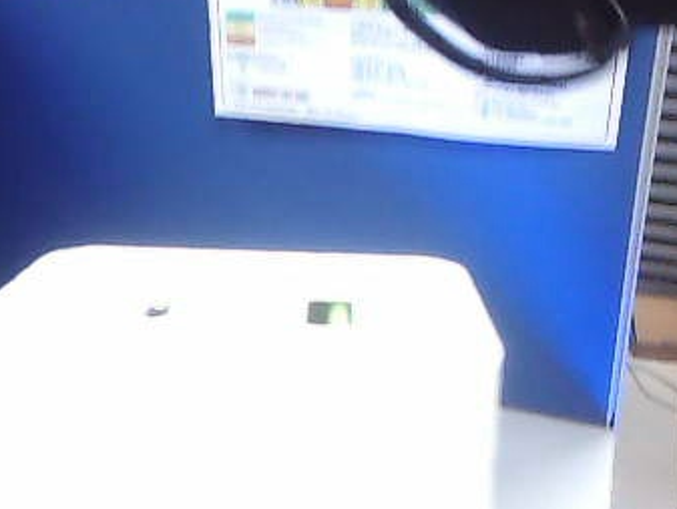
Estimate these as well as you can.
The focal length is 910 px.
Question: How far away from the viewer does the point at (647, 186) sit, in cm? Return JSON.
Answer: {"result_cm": 64.0}

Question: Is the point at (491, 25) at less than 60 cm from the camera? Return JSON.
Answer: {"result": true}

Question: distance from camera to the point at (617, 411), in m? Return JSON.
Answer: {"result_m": 0.750}

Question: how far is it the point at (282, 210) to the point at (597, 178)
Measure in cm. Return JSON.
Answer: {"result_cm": 25.1}

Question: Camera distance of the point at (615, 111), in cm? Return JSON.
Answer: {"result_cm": 61.3}

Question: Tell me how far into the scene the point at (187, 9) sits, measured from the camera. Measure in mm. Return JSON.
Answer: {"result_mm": 665}

